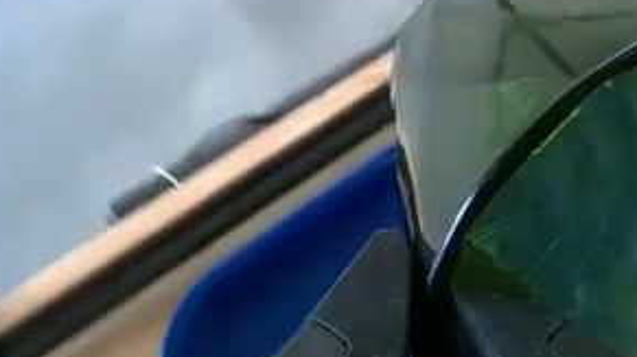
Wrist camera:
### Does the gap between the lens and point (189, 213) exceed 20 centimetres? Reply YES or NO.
YES

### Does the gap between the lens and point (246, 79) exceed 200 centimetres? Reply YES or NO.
NO

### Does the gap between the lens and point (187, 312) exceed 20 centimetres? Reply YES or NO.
YES

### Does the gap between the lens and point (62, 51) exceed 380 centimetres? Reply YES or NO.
NO

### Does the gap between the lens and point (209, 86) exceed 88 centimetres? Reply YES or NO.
YES

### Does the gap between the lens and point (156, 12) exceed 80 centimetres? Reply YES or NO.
YES

